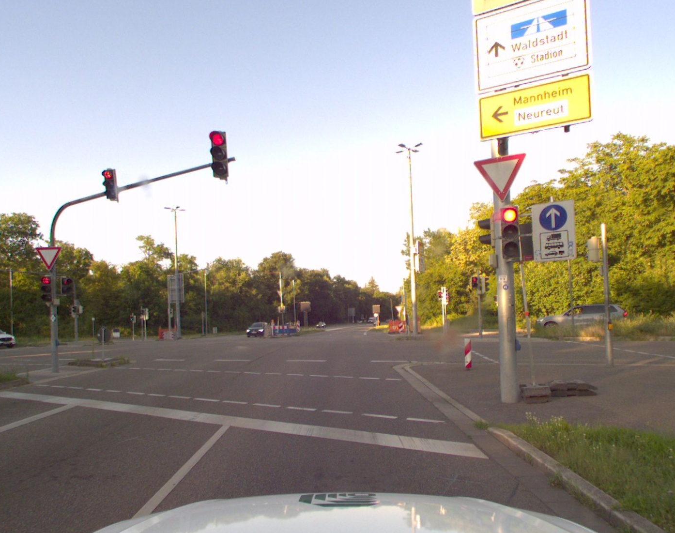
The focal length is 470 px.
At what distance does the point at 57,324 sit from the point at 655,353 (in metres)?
70.5

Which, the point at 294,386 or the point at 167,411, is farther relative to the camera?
the point at 294,386

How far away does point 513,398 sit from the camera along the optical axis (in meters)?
7.67

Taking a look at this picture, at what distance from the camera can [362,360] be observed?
15179 millimetres

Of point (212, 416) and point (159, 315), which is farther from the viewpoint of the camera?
point (159, 315)

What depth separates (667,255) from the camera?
44.1m

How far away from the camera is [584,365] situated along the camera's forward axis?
39.6ft

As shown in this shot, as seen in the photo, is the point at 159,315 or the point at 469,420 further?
the point at 159,315

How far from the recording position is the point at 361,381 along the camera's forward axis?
413 inches

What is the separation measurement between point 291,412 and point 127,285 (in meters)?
77.8

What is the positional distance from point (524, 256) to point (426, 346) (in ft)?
40.5

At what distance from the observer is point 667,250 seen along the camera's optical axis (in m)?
44.3

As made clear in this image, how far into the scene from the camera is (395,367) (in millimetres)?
13222

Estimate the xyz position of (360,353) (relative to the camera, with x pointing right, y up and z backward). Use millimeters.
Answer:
(852, -3326, -17788)

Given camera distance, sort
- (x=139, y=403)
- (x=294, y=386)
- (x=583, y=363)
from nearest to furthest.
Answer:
(x=139, y=403), (x=294, y=386), (x=583, y=363)

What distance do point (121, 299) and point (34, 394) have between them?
63261 millimetres

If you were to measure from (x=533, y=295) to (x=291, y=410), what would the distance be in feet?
136

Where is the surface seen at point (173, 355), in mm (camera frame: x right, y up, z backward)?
(-7458, -3999, -20825)

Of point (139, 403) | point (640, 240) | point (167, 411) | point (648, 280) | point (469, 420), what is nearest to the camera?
point (469, 420)

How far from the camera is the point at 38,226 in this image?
75.7 m

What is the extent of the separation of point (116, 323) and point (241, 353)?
5554 centimetres

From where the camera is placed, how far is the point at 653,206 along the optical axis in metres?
45.7

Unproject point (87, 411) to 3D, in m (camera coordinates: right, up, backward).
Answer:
(-4.30, -2.47, -7.79)
